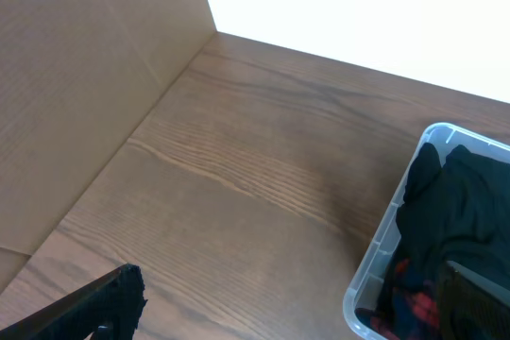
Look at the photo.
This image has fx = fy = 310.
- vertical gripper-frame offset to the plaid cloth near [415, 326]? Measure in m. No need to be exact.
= down: 0.19
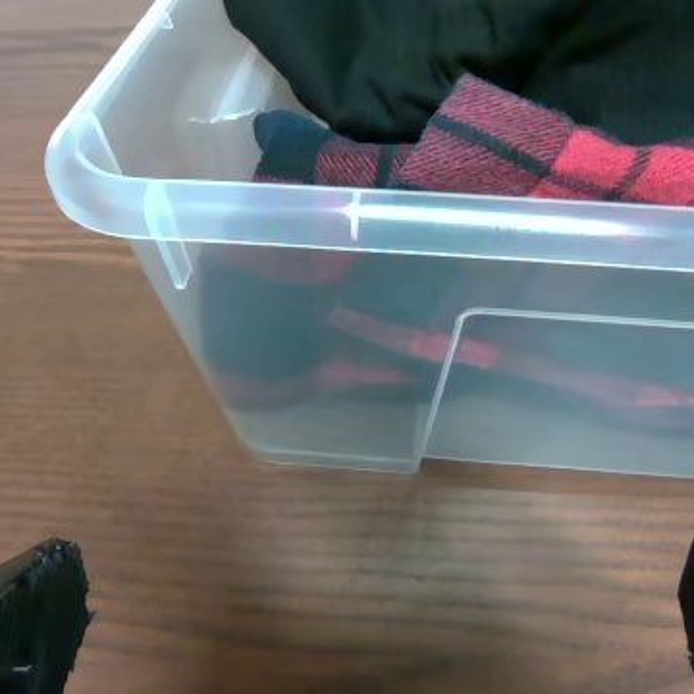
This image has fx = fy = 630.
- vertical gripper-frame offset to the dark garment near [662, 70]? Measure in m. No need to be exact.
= up: 0.07
